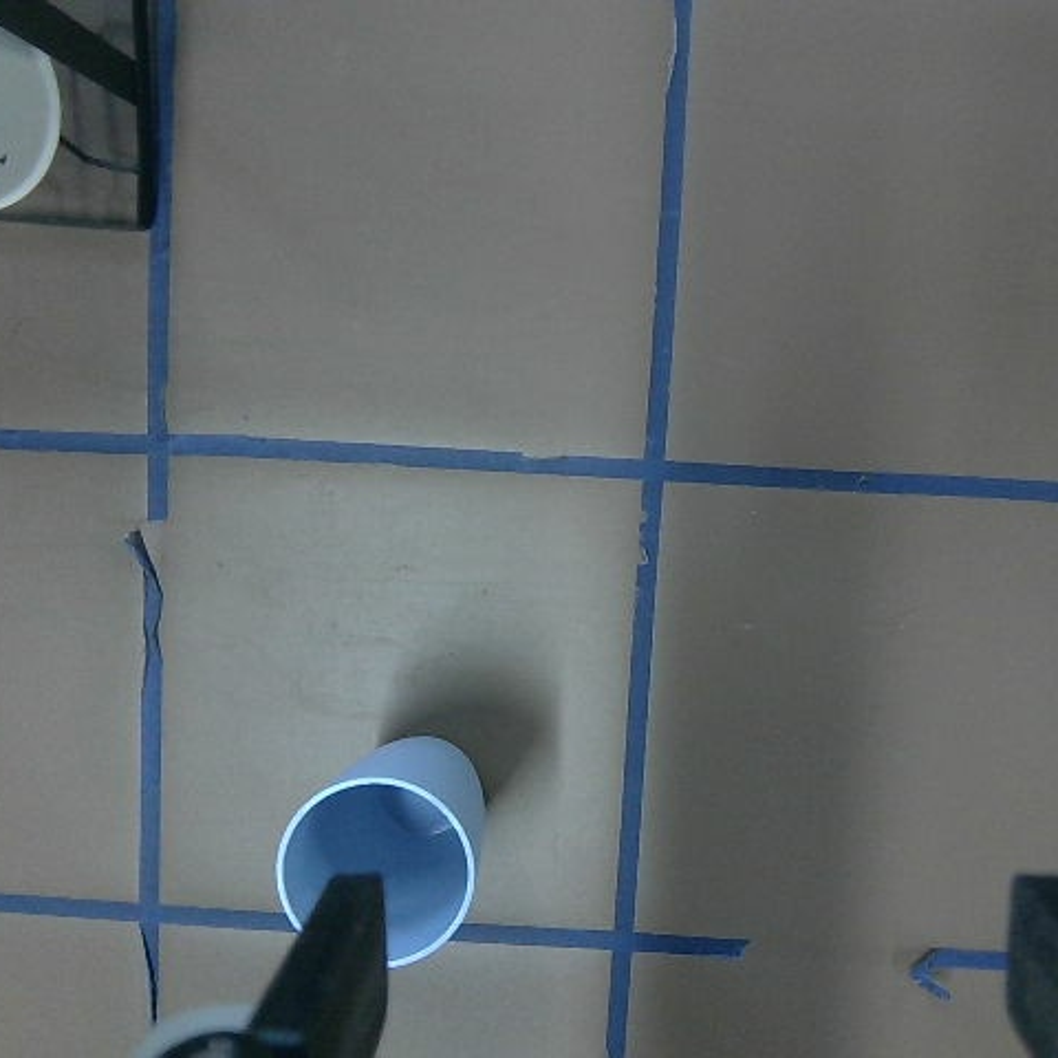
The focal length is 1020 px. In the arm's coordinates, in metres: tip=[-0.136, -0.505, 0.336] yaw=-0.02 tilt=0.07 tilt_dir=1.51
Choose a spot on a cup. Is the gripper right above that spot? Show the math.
Cup: pixel (400, 816)
Spot straight below the gripper: (639, 616)
Gap right in the picture ≈ -0.121 m
Gap up in the picture ≈ -0.098 m
Picture right, in the arm's axes = (cos(yaw), sin(yaw)) = (cos(-0.02), sin(-0.02)) = (1.000, -0.020)
Picture up, in the arm's axes = (-sin(yaw), cos(yaw)) = (0.020, 1.000)
Move = gap right × picture right + gap up × picture up = -0.121 × (1.000, -0.020) + (-0.098) × (0.020, 1.000) = (-0.123, -0.096) m
Goal = tip + move = (-0.136, -0.505) + (-0.123, -0.096) = (-0.259, -0.601) m
Length of the move = √((-0.123)² + (-0.096)²) = 0.156 m
Lined up (within 0.02 m)? 0.156 ≥ 0.02, so no
